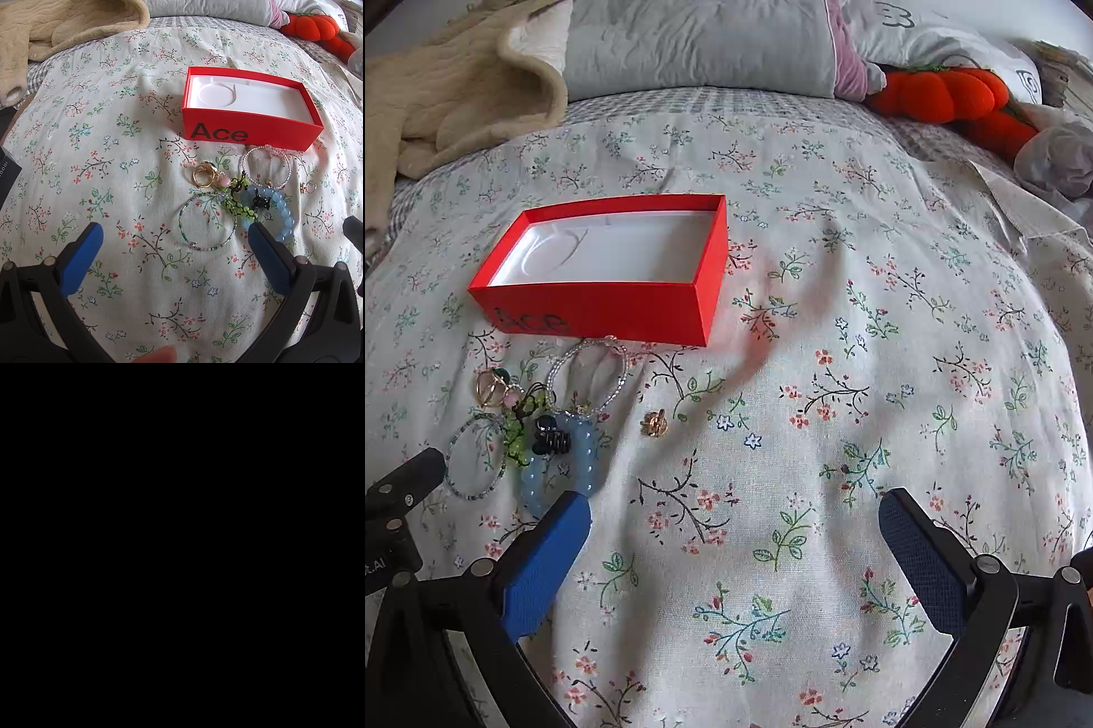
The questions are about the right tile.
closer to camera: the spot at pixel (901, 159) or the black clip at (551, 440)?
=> black clip at (551, 440)
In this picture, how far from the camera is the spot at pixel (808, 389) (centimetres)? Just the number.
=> 20.6
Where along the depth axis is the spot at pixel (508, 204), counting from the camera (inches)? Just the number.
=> 14.5
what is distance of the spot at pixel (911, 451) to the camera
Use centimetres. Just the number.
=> 18.3
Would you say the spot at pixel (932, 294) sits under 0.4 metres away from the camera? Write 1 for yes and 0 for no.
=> 1
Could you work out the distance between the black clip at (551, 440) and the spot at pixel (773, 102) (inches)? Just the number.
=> 24.6
